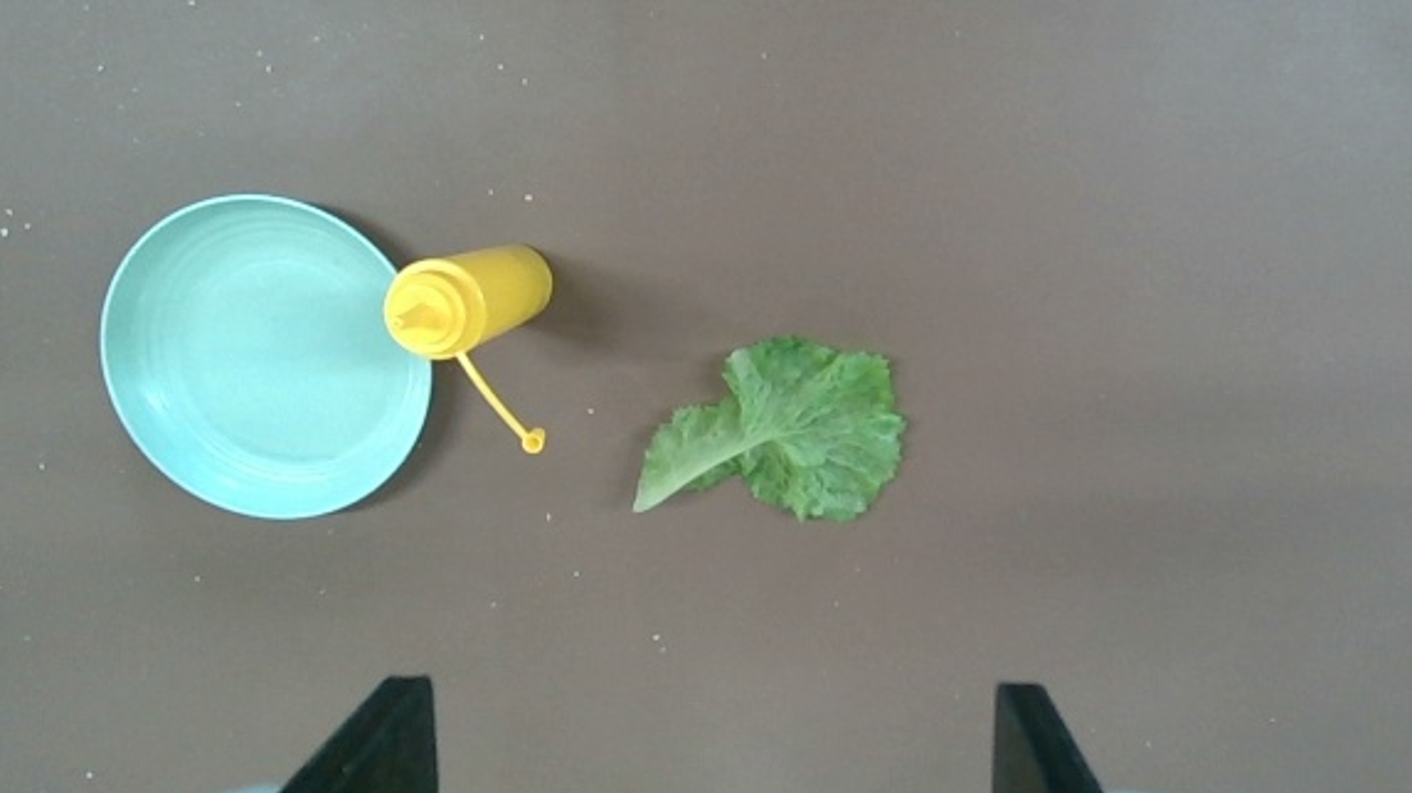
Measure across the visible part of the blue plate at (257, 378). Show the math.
Physical size ≈ 19.7 cm
Edge pixels: (203, 203), (319, 512)
Size in the image = √((319 - 203)² + (512 - 203)²) = 330 px
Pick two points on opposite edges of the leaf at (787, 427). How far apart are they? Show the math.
Physical size ≈ 14.6 cm
Edge pixels: (667, 422), (904, 433)
Size in the image = √((904 - 667)² + (433 - 422)²) = 237 px
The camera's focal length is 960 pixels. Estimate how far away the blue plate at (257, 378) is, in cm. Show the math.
Depth = focal length × physical size / size in the image = 960 × 19.7 / 330 = 57.3 cm
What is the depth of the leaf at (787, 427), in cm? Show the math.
Depth = focal length × physical size / size in the image = 960 × 14.6 / 237 = 59.1 cm
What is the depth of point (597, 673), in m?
0.64
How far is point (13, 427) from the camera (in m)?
0.60
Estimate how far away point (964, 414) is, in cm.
60.1
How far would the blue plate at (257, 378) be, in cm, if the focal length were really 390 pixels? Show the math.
Depth = focal length × physical size / size in the image = 390 × 19.7 / 330 = 23.3 cm
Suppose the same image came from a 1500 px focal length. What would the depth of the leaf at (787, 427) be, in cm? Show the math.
Depth = focal length × physical size / size in the image = 1500 × 14.6 / 237 = 92.4 cm
